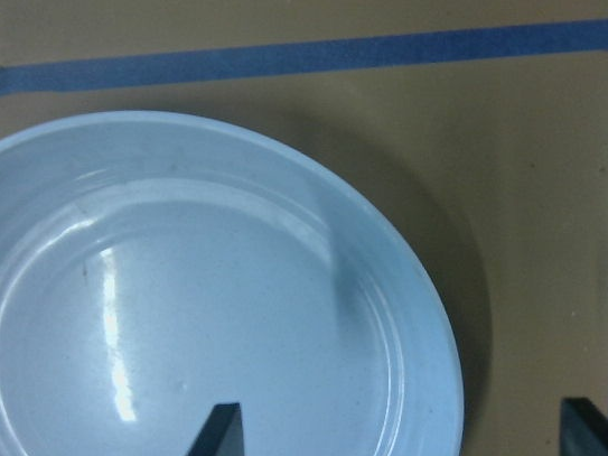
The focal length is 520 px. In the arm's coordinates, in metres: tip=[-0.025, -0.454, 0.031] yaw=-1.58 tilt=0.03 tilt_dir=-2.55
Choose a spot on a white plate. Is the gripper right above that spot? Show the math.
White plate: pixel (189, 268)
Going straight down, the gripper lands at: (390, 371)
Gap right in the picture ≈ -0.070 m
Gap up in the picture ≈ 0.039 m
Picture right, in the arm's axes = (cos(yaw), sin(yaw)) = (cos(-1.58), sin(-1.58)) = (-0.009, -1.000)
Picture up, in the arm's axes = (-sin(yaw), cos(yaw)) = (1.000, -0.009)
Move = gap right · picture right + gap up · picture up = -0.070 · (-0.009, -1.000) + 0.039 · (1.000, -0.009) = (0.040, 0.070) m
Target = tip + move = (-0.025, -0.454) + (0.040, 0.070) = (0.015, -0.384) m
Distance to move = √(0.040² + 0.070²) = 0.081 m
Lined up (within 0.02 m)? 0.081 ≥ 0.02, so no
